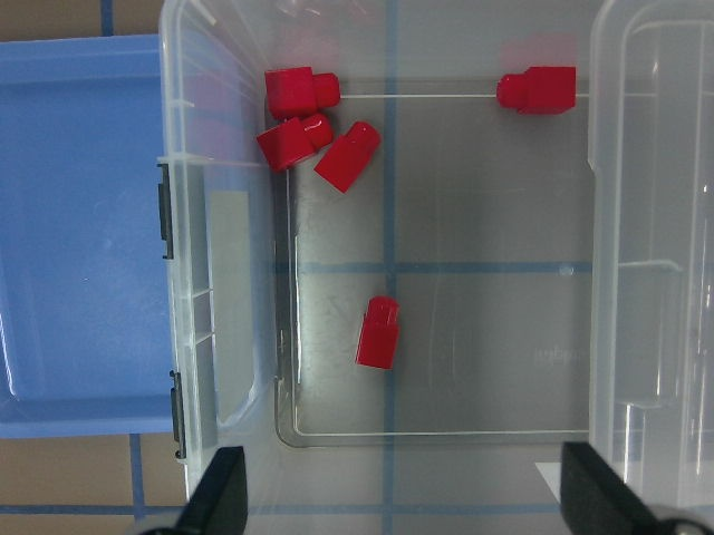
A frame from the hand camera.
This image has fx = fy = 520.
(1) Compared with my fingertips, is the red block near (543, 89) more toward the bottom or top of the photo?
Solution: The red block near (543, 89) is nearer the top of the photo than the fingertips.
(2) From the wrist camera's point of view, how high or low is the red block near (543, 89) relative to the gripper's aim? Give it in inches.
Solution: 6.7 inches up in the tool frame.
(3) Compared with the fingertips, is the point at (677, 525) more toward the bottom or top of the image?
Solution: The point at (677, 525) is nearer the bottom of the image than the fingertips.
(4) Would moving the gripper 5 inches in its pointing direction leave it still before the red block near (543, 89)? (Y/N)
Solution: Y
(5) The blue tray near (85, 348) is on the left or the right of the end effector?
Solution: Left, no doubt.
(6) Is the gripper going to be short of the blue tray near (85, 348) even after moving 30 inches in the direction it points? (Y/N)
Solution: N
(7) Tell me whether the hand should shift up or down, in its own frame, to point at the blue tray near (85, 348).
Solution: The gripper should go down.
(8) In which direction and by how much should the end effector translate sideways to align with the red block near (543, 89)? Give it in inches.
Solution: Maybe 5.2 inches right.
